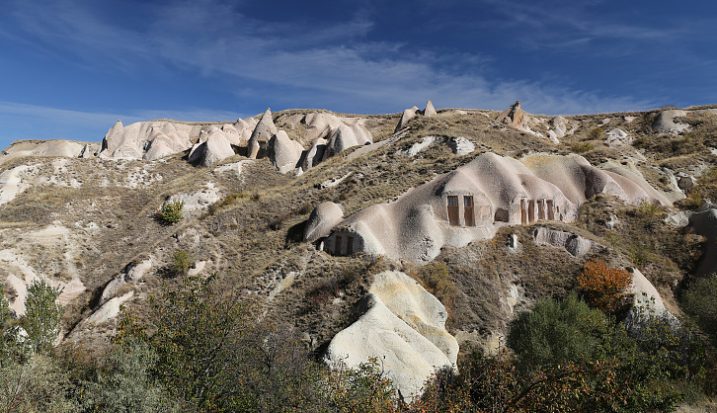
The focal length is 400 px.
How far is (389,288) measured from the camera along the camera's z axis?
2433 cm

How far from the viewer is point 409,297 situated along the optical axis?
23.9m

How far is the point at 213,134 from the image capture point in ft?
185

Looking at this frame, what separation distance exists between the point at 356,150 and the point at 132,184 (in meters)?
27.5

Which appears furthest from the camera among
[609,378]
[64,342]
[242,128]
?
[242,128]

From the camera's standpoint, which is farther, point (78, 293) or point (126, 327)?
point (78, 293)

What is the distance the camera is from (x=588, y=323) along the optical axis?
65.9ft

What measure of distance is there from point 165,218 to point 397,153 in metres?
24.7

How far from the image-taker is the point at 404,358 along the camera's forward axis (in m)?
19.2

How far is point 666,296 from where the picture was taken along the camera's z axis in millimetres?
27348

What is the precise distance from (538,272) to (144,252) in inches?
1181

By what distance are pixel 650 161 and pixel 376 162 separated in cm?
3374

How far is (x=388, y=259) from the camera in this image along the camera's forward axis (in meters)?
27.4

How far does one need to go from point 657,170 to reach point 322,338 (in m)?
41.5

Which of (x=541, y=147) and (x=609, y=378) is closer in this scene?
(x=609, y=378)

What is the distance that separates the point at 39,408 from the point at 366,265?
17.4 meters

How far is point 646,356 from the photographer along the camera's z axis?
50.4ft

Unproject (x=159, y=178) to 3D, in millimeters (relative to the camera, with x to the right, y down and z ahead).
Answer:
(-25273, -3597, 51165)

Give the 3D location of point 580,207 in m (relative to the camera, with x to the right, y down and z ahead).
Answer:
(19.73, 0.12, 35.61)

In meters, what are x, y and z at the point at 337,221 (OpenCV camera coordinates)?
(-1.64, 1.17, 31.19)

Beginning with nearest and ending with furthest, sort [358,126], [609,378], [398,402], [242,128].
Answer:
[609,378] < [398,402] < [358,126] < [242,128]

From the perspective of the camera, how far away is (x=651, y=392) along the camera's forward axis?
47.8ft

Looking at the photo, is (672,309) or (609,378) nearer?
(609,378)
